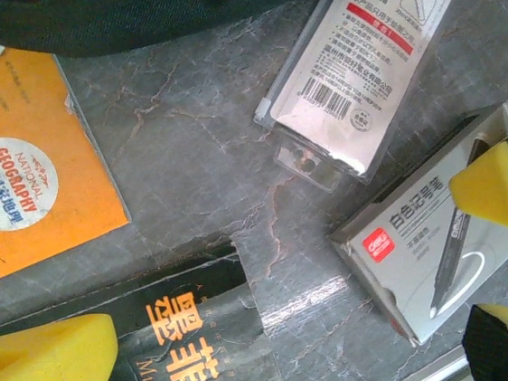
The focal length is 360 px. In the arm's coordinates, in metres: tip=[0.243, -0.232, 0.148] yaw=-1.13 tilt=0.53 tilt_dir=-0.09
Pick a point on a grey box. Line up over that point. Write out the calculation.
Grey box: at (396, 244)
Going straight down, the gripper lands at: (233, 250)
Gap right in the picture ≈ 0.093 m
Gap up in the picture ≈ 0.002 m
Picture right, in the arm's axes = (cos(yaw), sin(yaw)) = (cos(-1.13), sin(-1.13)) = (0.427, -0.904)
Picture up, in the arm's axes = (-sin(yaw), cos(yaw)) = (0.904, 0.427)
Move = gap right × picture right + gap up × picture up = 0.093 × (0.427, -0.904) + 0.002 × (0.904, 0.427) = (0.042, -0.083) m
Target = tip + move = (0.243, -0.232) + (0.042, -0.083) = (0.285, -0.315) m
Distance to move = √(0.042² + (-0.083)²) = 0.093 m
Lined up already (within 0.02 m)? 0.093 ≥ 0.02, so no
